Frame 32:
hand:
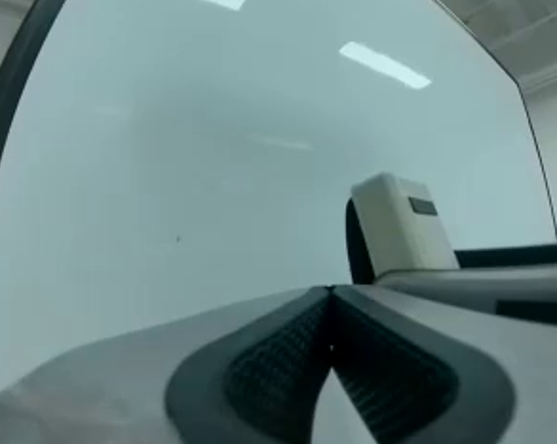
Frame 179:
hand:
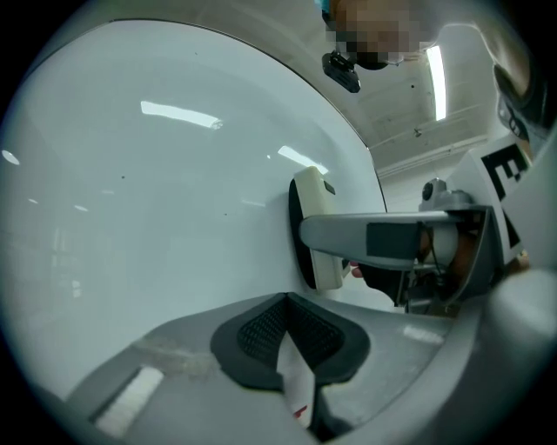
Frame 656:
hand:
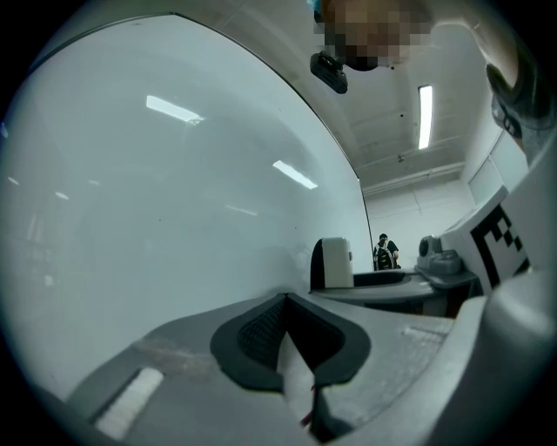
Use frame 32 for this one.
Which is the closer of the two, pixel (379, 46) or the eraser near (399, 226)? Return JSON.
{"result": "eraser near (399, 226)"}

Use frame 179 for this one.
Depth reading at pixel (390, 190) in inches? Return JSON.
{"result_in": 105}

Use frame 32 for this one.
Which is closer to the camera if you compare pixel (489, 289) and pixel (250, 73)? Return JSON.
{"result": "pixel (489, 289)"}

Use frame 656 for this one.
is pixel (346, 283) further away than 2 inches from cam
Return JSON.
{"result": true}

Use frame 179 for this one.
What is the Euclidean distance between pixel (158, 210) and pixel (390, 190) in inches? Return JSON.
{"result_in": 154}

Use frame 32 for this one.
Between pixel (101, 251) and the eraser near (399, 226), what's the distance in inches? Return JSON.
{"result_in": 7}

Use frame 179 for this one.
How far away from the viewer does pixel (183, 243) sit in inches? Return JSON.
{"result_in": 3}

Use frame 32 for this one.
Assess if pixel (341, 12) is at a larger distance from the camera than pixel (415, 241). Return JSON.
{"result": true}

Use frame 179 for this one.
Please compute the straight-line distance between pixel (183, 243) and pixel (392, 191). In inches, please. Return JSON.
{"result_in": 153}

